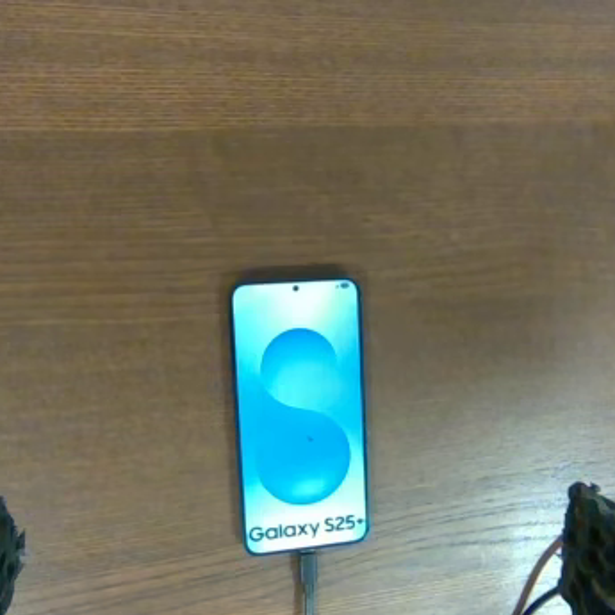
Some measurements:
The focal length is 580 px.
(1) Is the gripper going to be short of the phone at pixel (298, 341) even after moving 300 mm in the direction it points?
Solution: No
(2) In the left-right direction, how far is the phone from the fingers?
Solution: Looks like 3 mm to the right.
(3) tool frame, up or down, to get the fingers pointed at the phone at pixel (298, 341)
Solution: Shift down.
